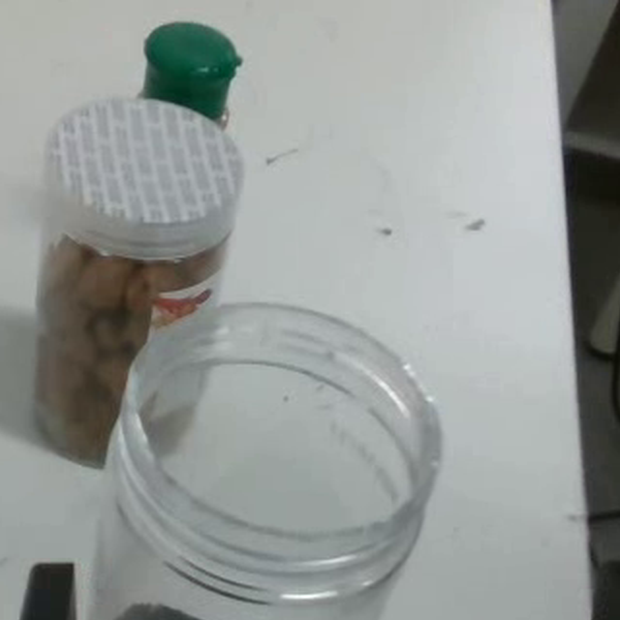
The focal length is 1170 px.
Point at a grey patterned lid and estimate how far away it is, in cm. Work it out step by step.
Pixel: (146, 175)
Endpoints: (47, 178), (241, 178)
Apparent size = 241 - 47 = 194 px
True size ≈ 6.1 cm
Depth = focal length * true size / apparent size = 1170 * 6.1 / 194 = 36.8 cm
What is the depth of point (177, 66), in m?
0.448
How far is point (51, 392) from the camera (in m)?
0.432
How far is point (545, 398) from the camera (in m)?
0.502
